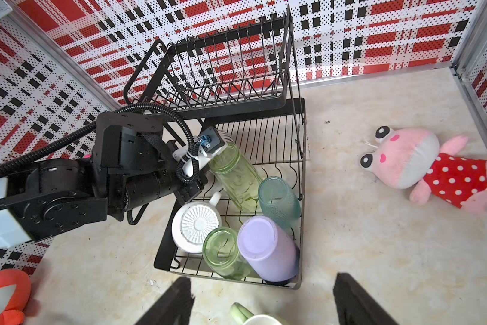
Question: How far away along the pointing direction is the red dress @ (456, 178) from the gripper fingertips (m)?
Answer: The red dress @ (456, 178) is 0.241 m ahead.

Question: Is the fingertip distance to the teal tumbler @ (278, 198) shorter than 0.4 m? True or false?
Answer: true

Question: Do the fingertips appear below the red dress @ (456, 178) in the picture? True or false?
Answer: True.

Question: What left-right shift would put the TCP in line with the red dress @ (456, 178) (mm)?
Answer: Should be 324 mm to the right.

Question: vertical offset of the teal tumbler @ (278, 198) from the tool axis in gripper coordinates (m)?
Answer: Move 0.096 m down.

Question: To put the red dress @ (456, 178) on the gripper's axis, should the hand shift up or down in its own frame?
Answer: Move down.

